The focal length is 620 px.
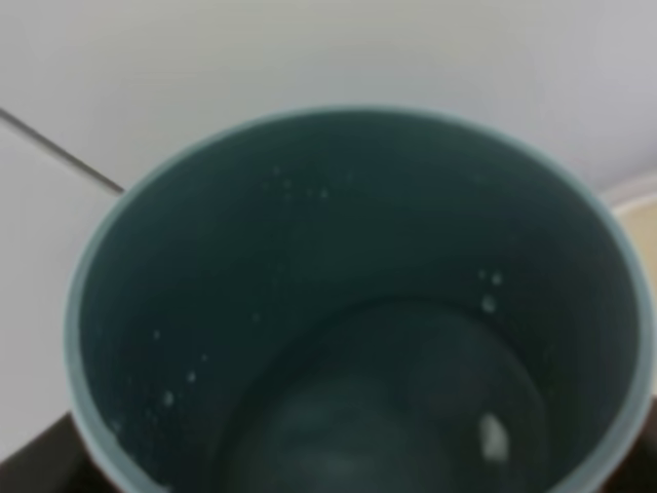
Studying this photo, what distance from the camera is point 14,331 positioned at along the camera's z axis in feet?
0.921

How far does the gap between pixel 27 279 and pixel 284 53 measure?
0.478ft

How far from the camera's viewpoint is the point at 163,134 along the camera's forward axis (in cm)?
21.4

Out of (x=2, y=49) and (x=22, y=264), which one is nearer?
(x=2, y=49)

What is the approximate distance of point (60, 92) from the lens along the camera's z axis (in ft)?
0.646

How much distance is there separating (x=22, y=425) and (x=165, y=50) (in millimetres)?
232

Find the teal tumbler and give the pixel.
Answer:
(349, 309)

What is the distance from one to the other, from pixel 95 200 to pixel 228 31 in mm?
84

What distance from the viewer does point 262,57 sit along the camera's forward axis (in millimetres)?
197

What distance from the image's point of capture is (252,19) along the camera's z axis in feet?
0.617

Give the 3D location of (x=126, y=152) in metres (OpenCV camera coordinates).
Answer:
(-0.072, -0.034, 0.217)

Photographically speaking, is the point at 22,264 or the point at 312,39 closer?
the point at 312,39

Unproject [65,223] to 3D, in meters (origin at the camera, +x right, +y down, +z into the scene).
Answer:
(-0.102, -0.010, 0.237)

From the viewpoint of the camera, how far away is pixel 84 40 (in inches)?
7.36

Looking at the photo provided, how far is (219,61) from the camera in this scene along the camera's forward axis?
197 millimetres

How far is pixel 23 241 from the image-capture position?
0.241 m
